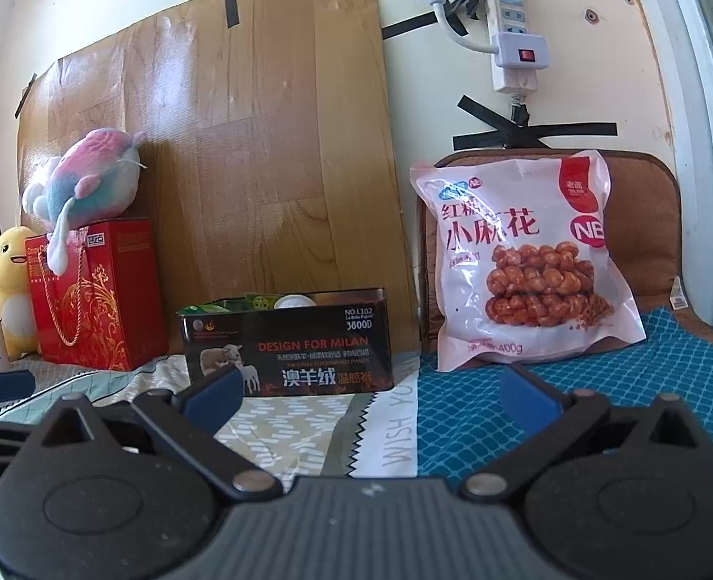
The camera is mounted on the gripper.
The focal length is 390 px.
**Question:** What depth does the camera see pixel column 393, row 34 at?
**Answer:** About 17.1 in

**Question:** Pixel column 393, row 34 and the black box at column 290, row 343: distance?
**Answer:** About 15.8 in

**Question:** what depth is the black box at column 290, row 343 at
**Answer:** About 13.7 in

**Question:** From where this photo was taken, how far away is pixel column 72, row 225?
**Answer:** About 15.9 in

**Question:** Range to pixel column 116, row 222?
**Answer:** About 17.0 in

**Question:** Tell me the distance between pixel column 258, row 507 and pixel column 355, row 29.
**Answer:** About 20.8 in

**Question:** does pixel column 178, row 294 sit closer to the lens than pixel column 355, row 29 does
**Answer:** No

